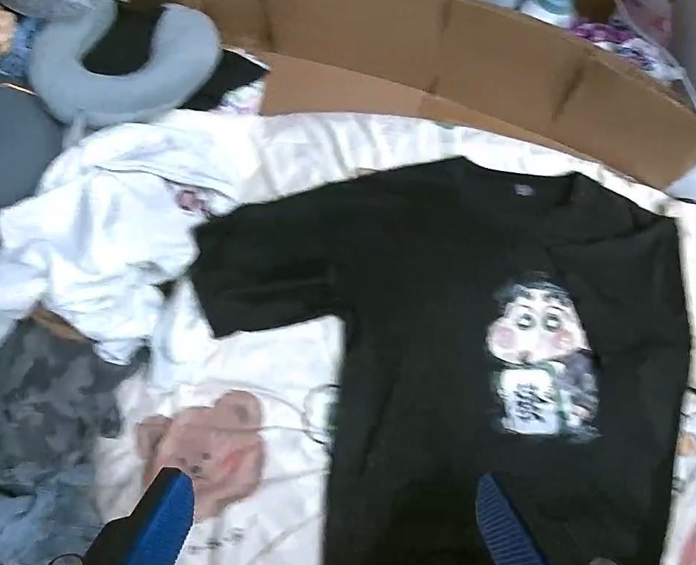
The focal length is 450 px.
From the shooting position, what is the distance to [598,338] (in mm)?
577

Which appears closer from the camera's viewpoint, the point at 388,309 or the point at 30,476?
the point at 30,476

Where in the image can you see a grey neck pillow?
(121, 85)

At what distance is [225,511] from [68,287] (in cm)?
35.7

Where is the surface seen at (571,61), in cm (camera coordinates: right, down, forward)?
(29.6, -30.7, 50.3)

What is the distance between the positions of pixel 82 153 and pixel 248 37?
0.375 meters

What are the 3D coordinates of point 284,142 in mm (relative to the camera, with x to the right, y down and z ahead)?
(-94, -216, 665)

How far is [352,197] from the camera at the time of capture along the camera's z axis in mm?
639

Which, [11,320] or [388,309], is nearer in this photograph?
[11,320]

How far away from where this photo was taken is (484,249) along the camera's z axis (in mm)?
617

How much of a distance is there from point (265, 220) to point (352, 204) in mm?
122

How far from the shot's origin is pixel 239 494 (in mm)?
548

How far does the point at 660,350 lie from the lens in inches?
22.00

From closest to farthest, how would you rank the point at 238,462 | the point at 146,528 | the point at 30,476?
the point at 146,528 < the point at 30,476 < the point at 238,462

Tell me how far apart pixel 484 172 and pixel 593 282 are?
22.8cm

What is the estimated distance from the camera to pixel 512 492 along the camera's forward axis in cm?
8.8

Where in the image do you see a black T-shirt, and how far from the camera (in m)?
[442,318], 0.594 m

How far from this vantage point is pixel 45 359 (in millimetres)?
454

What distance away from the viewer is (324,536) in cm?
52.2
